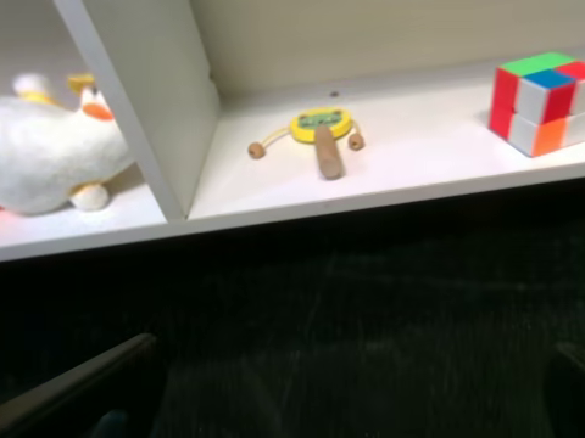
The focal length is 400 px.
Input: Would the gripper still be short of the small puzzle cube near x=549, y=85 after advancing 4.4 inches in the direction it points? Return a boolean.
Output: True
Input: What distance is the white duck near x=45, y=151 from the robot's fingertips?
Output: 9.9 inches.
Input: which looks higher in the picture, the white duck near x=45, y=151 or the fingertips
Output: The white duck near x=45, y=151.
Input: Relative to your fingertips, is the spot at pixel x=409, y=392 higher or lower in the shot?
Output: Lower.
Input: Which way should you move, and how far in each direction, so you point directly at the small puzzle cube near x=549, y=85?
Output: Right 4.5 inches / up 1.3 inches.
